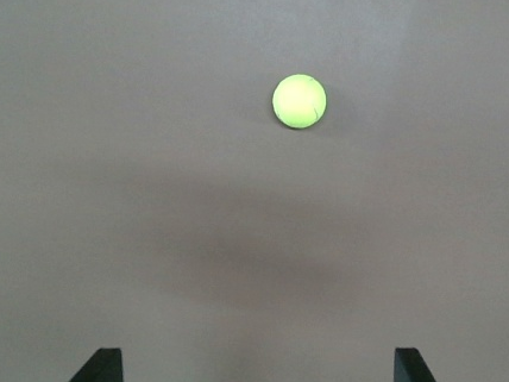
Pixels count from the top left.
The yellow-green tennis ball measures 7 cm across.
From the lens, the yellow-green tennis ball is about 56 cm away.
